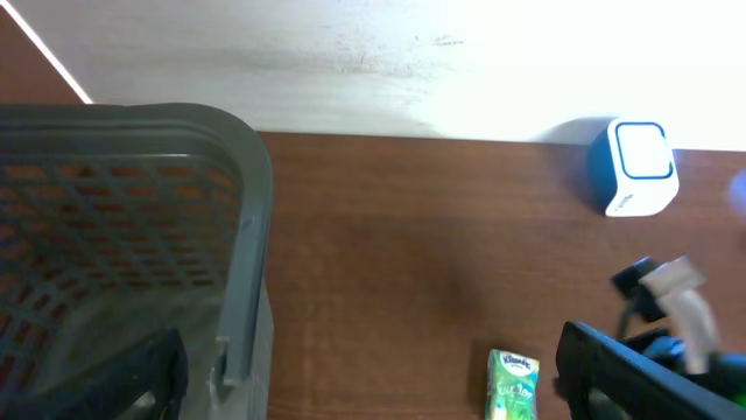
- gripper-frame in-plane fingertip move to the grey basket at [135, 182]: 0.177 m left, 0.032 m down
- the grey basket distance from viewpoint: 0.280 m
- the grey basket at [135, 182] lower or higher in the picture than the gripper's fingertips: higher
